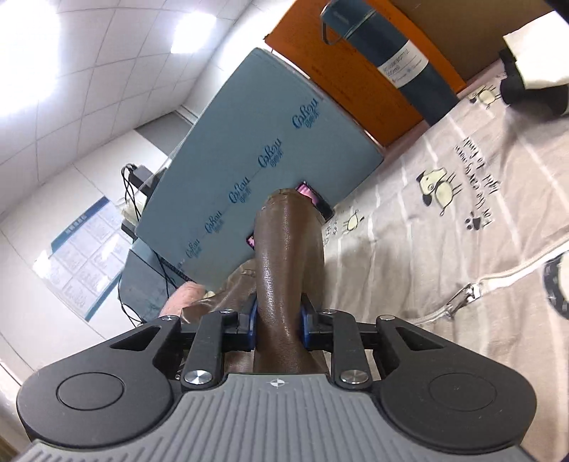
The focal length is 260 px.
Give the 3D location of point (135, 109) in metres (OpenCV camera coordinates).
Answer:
(-1.896, -1.694, 2.878)

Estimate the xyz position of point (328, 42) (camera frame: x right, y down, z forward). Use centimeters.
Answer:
(7.1, -27.0, 29.2)

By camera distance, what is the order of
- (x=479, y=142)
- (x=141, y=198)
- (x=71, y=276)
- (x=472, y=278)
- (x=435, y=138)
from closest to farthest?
1. (x=472, y=278)
2. (x=479, y=142)
3. (x=435, y=138)
4. (x=141, y=198)
5. (x=71, y=276)

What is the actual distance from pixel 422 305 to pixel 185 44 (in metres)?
3.65

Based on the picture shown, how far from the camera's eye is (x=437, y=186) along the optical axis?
204 millimetres

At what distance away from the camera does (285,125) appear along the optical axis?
37.7 cm

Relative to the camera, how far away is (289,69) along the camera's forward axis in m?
0.33

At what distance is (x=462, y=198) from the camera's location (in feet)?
0.55

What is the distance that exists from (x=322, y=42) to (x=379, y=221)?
0.29 meters

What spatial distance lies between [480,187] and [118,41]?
9.052 feet

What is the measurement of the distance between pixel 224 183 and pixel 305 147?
5.91 inches

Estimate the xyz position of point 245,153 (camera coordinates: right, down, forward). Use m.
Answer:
(-0.051, -0.133, 0.408)

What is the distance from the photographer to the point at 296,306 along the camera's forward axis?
0.11 meters

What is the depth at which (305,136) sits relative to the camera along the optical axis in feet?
1.25

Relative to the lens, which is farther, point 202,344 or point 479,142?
point 479,142

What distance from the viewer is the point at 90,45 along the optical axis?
1.34 m

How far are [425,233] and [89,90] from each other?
290.6 centimetres

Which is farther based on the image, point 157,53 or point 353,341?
point 157,53

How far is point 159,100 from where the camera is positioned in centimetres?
326.7

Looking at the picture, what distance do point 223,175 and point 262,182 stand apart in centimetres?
6.9

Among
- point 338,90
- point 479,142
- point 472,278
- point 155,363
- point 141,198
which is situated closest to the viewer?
point 155,363

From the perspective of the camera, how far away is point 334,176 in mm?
407
